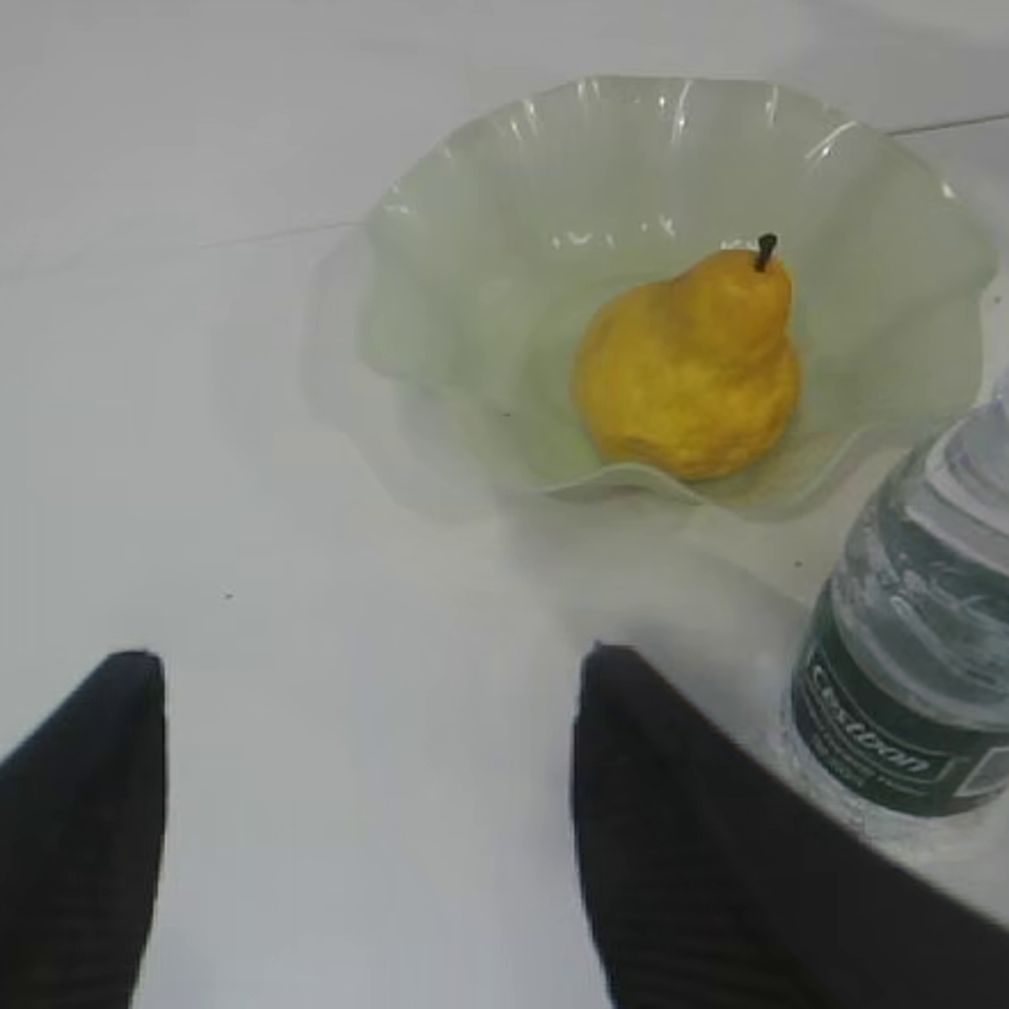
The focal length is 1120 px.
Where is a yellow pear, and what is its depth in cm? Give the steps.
Pixel: (689, 376)
Opposite edges: (582, 414), (789, 339)
Size in pixels = sqrt((789 - 582)^2 + (414 - 339)^2) = 220 px
Actual size: about 6.8 cm
Distance = focal length * actual size / size in pixels = 1120 * 6.8 / 220 = 34.6 cm
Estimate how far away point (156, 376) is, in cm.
46.5
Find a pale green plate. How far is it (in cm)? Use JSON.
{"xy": [591, 188], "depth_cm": 47.6}
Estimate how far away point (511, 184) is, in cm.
46.9
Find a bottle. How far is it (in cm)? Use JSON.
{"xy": [936, 662], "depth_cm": 24.4}
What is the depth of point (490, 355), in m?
0.448
